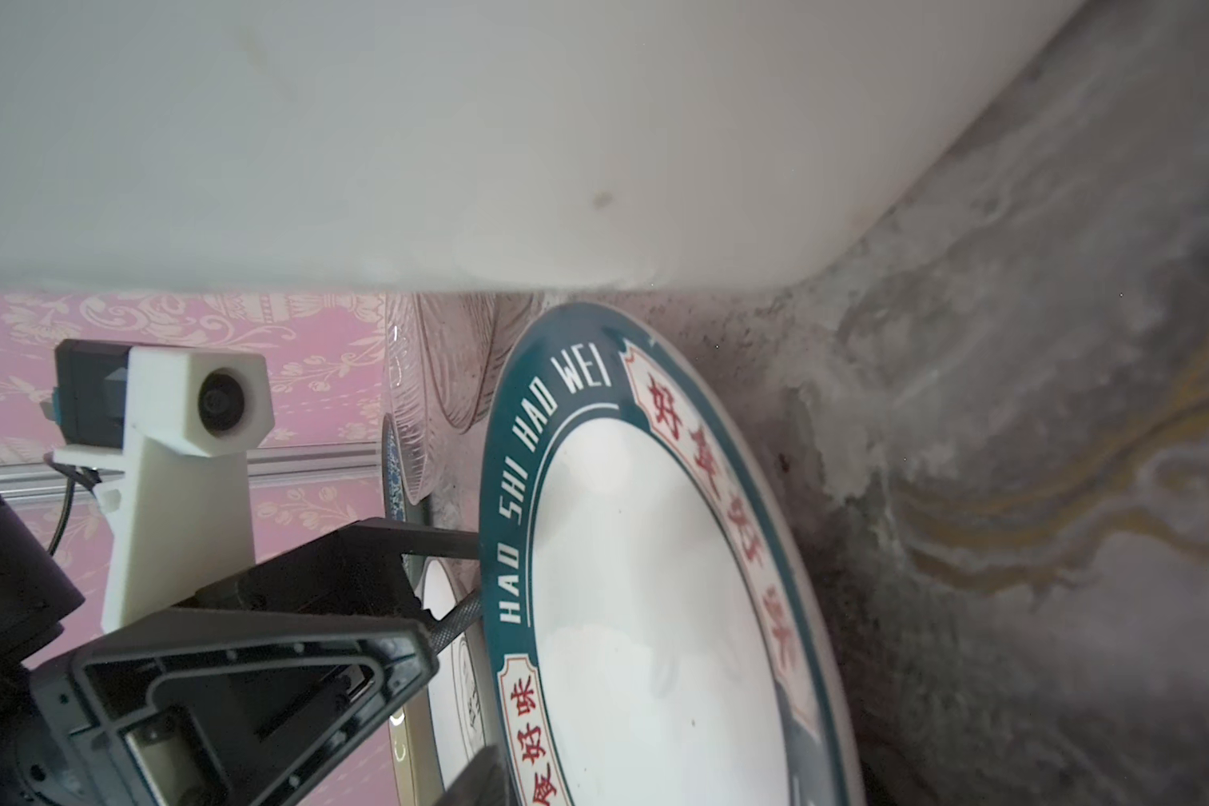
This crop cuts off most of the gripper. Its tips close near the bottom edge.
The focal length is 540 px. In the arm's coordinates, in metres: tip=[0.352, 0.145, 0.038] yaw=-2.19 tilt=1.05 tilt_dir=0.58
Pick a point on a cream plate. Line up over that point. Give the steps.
Cream plate: pixel (674, 714)
Going straight down, the gripper lands at: (751, 738)
Gap right in the image ≈ -0.026 m
Gap up in the image ≈ -0.009 m (as if seen from straight overhead; perspective puts the point's pixel above the landing spot)
Image right, in the arm's axes = (cos(yaw), sin(yaw)) = (cos(-2.19), sin(-2.19)) = (-0.580, -0.814)
Image up, in the arm's axes = (-sin(yaw), cos(yaw)) = (0.814, -0.580)
Move = gap right × image right + gap up × image up = -0.026 × (-0.580, -0.814) + (-0.009) × (0.814, -0.580) = (0.008, 0.026) m
New position = tip + move = (0.352, 0.145) + (0.008, 0.026) = (0.360, 0.171) m
Distance to move = √(0.008² + 0.026²) = 0.027 m
Lined up already (within 0.02 m)? 0.027 ≥ 0.02, so no
